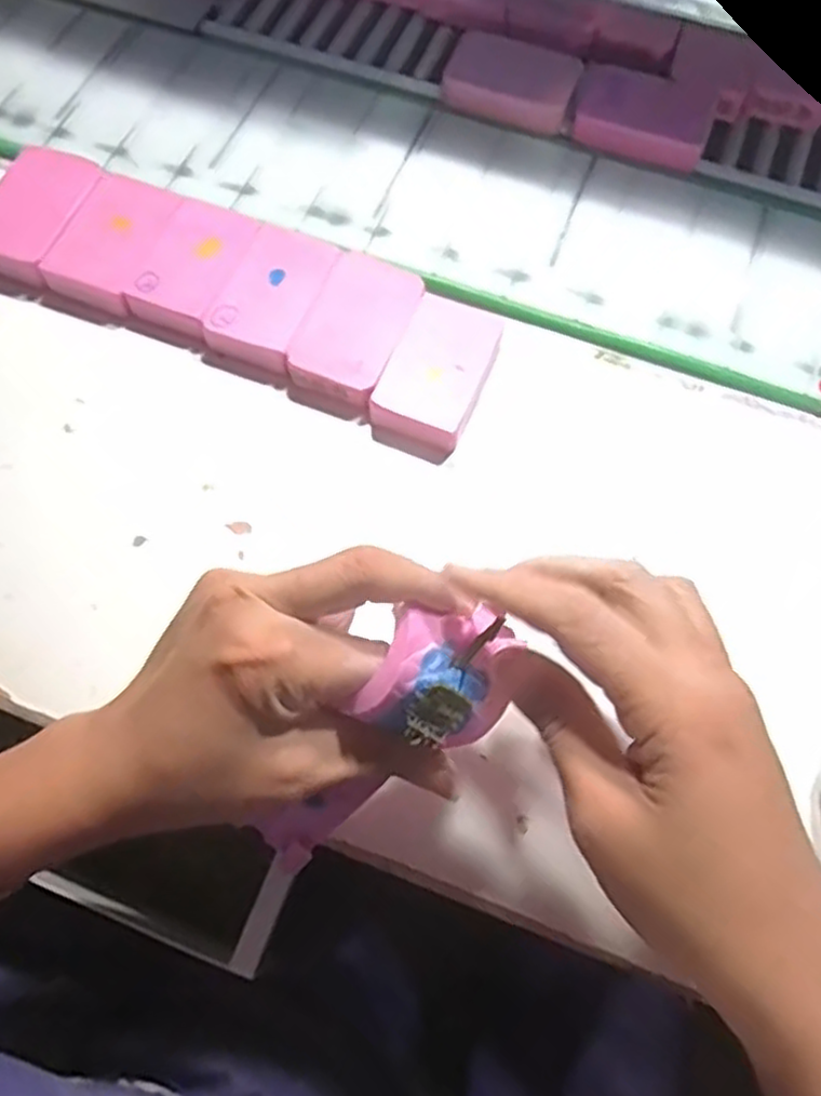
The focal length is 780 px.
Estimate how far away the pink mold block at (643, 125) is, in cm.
43.0
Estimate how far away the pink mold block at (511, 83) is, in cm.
44.2
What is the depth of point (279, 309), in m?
0.38
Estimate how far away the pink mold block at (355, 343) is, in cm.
37.5
